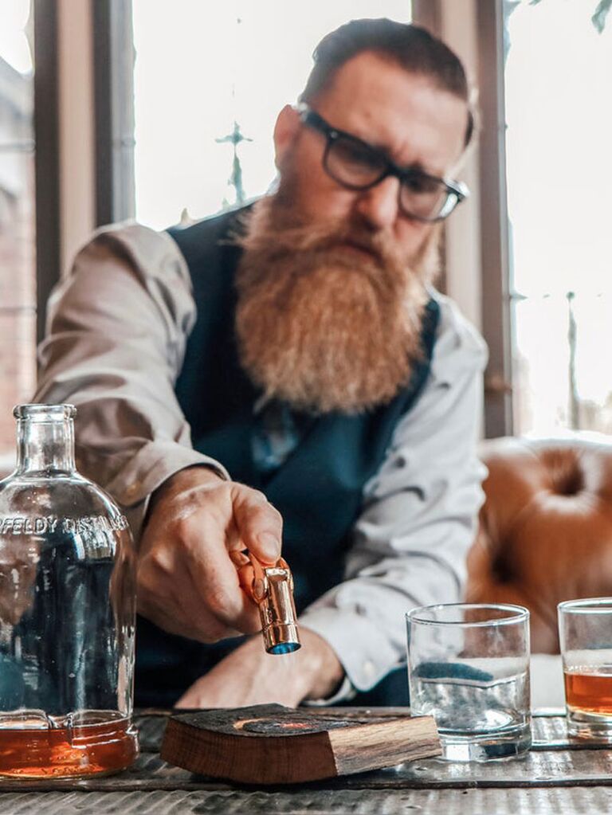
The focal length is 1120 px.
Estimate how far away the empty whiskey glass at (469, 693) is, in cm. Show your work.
Endpoints: (469, 604), (469, 761)
Physical size ≈ 8.1 cm
Apparent size = 761 − 604 = 157 px
Depth = focal length × physical size / apparent size = 1120 × 8.1 / 157 = 57.8 cm
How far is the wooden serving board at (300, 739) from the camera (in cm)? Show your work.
Endpoints: (160, 745), (441, 745)
Physical size ≈ 13.1 cm
Apparent size = 441 − 160 = 281 px
Depth = focal length × physical size / apparent size = 1120 × 13.1 / 281 = 52.2 cm
